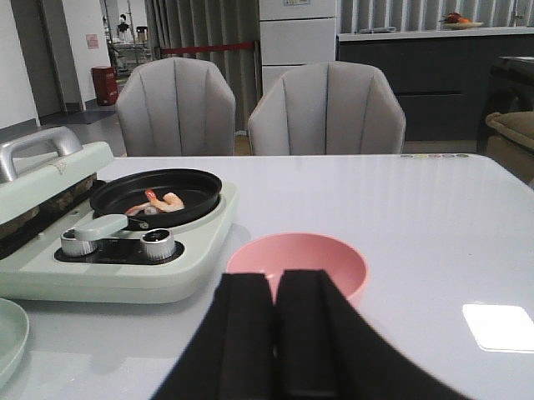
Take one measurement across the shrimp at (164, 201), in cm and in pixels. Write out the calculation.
Actual span: about 4.2 cm
Edges: (149, 199), (183, 204)
Span in the image = sqrt((183 - 149)^2 + (204 - 199)^2) = 34 px
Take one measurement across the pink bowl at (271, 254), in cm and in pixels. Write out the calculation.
Actual span: about 13.5 cm
Edges: (229, 259), (366, 272)
Span in the image = sqrt((366 - 229)^2 + (272 - 259)^2) = 138 px
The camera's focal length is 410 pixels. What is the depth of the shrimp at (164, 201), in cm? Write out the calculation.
Distance = focal length * actual span / span in the image = 410 * 4.2 / 34 = 50.6 cm
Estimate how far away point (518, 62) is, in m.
1.836
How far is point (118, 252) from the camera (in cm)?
41.9
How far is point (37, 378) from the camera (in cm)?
34.4
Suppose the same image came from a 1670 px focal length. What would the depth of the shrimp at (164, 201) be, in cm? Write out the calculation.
Distance = focal length * actual span / span in the image = 1670 * 4.2 / 34 = 206.3 cm
